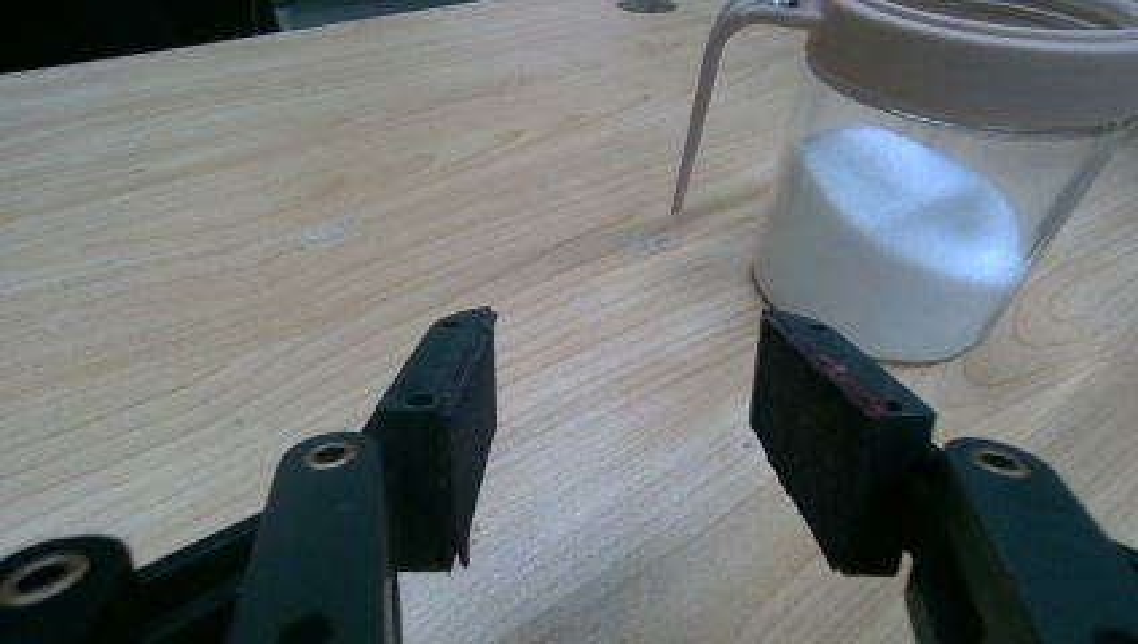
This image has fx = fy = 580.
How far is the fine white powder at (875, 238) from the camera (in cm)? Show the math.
Real span ≈ 7.0 cm
Endpoints: (782, 192), (1002, 302)
Span in the image = sqrt((1002 - 782)^2 + (302 - 192)^2) = 246 px
Distance = focal length * real span / span in the image = 580 * 7.0 / 246 = 16.5 cm
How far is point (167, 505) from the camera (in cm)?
14.2
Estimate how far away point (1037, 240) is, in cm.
15.6
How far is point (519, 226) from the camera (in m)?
0.232
